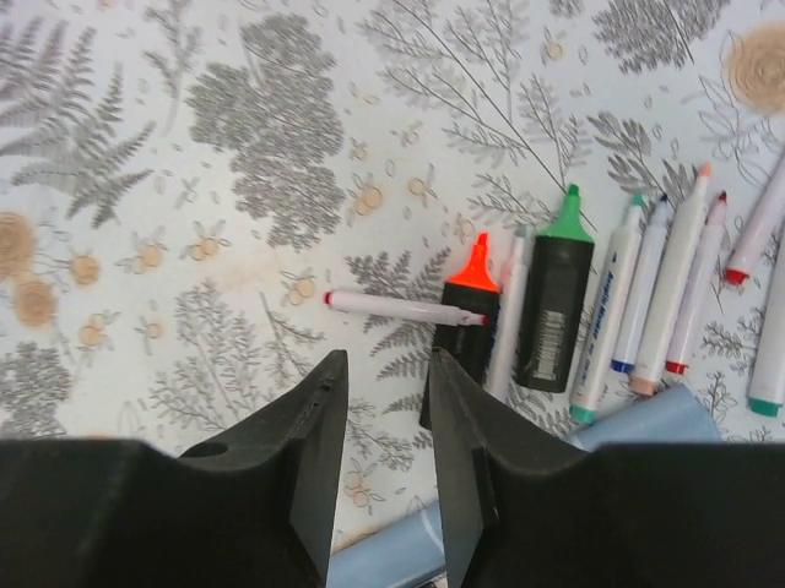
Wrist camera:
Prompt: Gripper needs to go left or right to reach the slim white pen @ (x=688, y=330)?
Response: right

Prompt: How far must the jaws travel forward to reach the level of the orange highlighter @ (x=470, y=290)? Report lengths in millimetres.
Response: approx. 69 millimetres

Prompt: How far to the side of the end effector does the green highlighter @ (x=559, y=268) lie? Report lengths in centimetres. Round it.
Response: 8 centimetres to the right

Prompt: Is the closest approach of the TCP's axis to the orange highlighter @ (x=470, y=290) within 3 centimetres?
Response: no

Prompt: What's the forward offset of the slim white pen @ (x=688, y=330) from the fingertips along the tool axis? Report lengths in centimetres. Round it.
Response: approx. 5 centimetres

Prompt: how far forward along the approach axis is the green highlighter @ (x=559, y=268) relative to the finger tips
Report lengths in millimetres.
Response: approx. 73 millimetres

